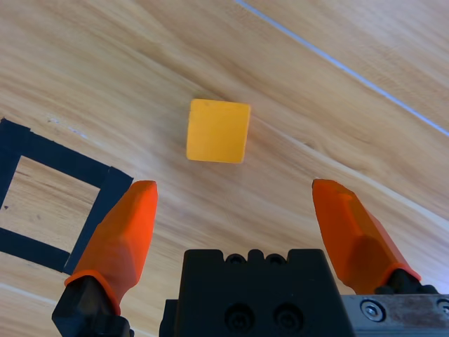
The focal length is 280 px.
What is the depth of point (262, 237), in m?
0.242
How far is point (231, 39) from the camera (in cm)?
20.3
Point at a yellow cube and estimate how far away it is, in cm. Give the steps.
Pixel: (217, 130)
Edge pixels: (187, 128), (247, 134)
Size in pixels = sqrt((247 - 187)**2 + (134 - 128)**2) = 60 px
True size ~ 3.9 cm
Depth = focal length * true size / size in pixels = 280 * 3.9 / 60 = 18.2 cm
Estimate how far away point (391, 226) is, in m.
0.253
